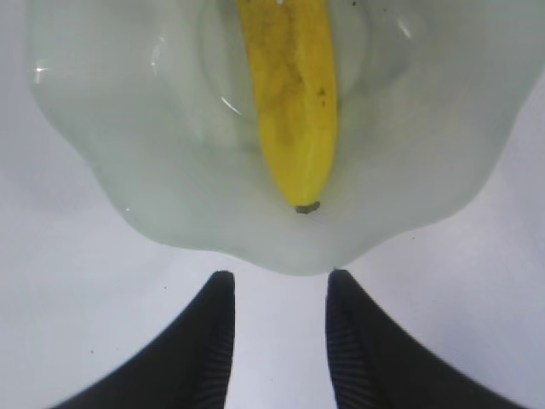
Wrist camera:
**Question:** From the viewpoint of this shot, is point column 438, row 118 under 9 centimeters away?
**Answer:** no

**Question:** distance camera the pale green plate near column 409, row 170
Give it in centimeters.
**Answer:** 22.8 centimeters

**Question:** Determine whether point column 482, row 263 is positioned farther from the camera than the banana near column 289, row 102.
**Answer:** yes

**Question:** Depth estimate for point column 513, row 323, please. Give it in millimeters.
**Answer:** 238 millimeters

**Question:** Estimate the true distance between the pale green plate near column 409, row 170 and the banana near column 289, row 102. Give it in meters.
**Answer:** 0.083 meters

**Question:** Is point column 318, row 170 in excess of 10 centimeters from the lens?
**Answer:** yes

